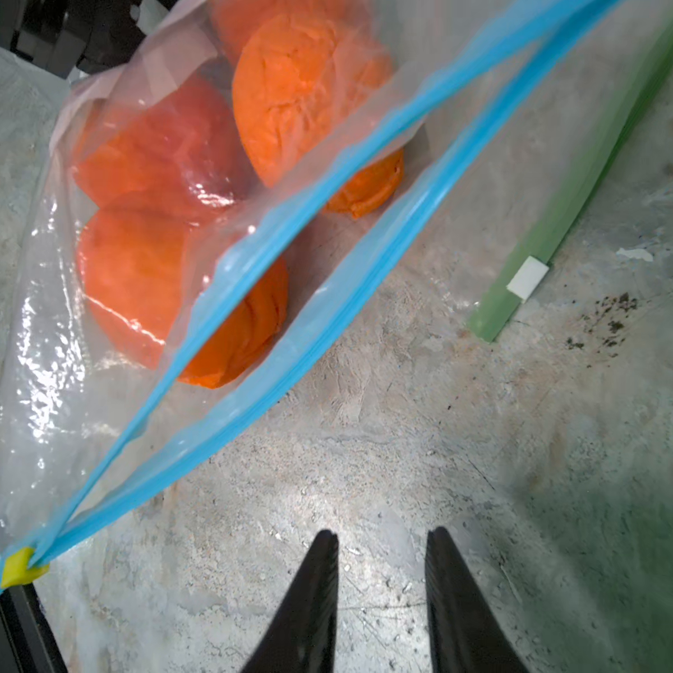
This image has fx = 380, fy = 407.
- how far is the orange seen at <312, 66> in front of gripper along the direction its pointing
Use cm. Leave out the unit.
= 8.3
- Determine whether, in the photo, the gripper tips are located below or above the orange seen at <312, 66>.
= below
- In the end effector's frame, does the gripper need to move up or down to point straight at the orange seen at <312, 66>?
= up
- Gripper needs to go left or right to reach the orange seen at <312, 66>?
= left
